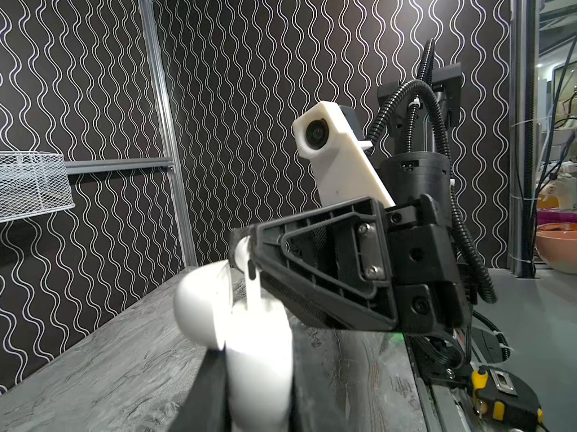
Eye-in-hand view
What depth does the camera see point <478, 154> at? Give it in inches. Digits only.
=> 25.7
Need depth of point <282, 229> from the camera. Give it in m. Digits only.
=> 0.110
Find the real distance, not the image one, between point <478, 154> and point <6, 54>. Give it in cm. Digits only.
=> 112.9
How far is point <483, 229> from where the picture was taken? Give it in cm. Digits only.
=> 69.0
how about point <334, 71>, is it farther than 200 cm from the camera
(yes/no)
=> No
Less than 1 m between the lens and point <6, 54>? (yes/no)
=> Yes
